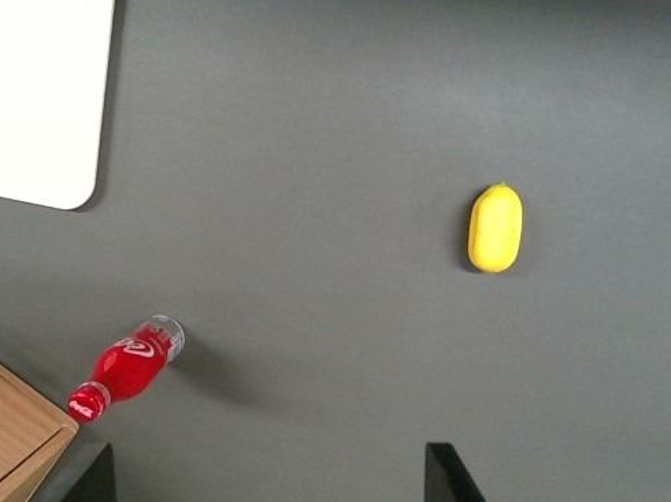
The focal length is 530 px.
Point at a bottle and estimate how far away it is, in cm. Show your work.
Pixel: (123, 371)
Edges: (106, 350), (144, 389)
Size in the image = sqrt((144 - 106)**2 + (389 - 350)**2) = 54 px
Real size ~ 5.1 cm
Depth = focal length * real size / size in the image = 530 * 5.1 / 54 = 50.1 cm
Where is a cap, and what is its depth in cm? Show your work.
Pixel: (88, 402)
Edges: (76, 389), (100, 414)
Size in the image = sqrt((100 - 76)**2 + (414 - 389)**2) = 35 px
Real size ~ 2.8 cm
Depth = focal length * real size / size in the image = 530 * 2.8 / 35 = 42.4 cm
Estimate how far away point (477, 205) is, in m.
0.51
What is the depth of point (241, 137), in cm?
55.0
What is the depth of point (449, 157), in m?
0.54
